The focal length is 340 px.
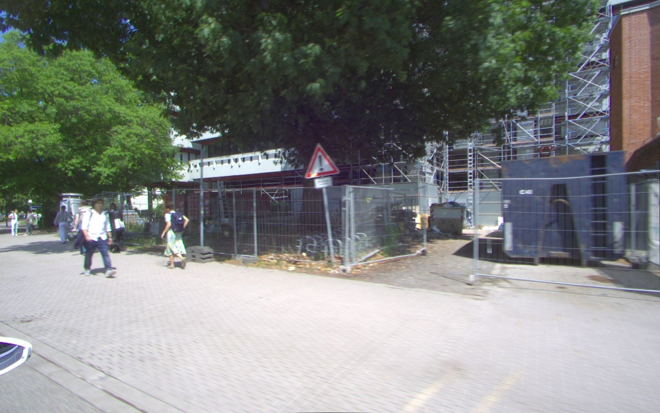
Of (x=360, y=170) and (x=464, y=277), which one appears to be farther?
(x=360, y=170)

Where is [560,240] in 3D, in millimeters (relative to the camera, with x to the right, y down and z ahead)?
(5754, 673, 8448)

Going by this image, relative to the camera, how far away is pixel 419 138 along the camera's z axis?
14910mm

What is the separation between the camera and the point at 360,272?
794 centimetres

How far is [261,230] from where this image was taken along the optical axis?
1960 centimetres

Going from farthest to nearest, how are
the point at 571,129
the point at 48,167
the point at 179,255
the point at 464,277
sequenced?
the point at 571,129 > the point at 48,167 > the point at 179,255 > the point at 464,277

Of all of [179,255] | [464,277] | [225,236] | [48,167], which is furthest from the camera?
[48,167]

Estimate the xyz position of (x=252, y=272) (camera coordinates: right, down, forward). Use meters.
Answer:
(-1.80, 1.32, 7.82)

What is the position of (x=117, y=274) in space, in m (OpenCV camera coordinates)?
(-4.80, 1.34, 7.61)

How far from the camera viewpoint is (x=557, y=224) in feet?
27.8

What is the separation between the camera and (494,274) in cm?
773

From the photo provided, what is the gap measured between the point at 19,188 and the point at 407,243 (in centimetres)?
3248

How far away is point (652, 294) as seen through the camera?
5642 mm

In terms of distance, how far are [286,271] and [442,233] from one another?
11.4 m

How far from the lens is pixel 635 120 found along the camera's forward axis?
17085 millimetres

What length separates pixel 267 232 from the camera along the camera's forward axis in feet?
63.0

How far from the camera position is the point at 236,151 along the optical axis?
4004cm

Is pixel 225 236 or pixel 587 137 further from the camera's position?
pixel 587 137

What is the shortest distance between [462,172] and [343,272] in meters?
29.6

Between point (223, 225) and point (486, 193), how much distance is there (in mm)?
23421

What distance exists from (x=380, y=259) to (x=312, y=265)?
2.08 metres

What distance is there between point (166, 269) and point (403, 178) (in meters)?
22.5

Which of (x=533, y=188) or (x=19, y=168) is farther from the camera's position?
(x=19, y=168)
